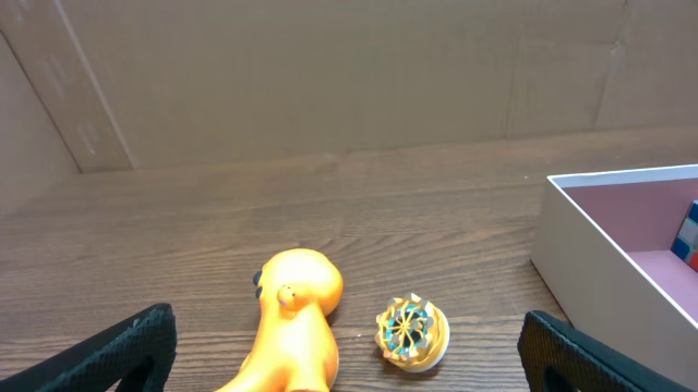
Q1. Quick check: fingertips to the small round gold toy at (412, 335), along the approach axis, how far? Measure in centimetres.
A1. 10.8

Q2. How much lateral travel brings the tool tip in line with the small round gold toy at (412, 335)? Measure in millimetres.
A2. 44 right

